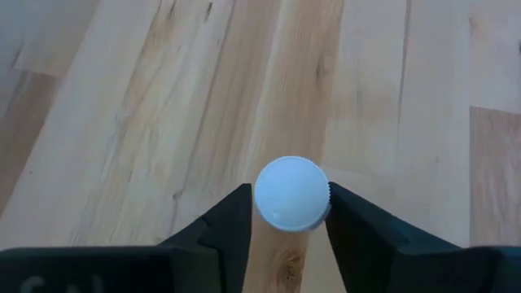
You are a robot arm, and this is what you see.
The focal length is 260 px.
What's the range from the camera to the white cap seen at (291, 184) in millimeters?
around 95 mm
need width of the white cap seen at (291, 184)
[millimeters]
around 27 mm
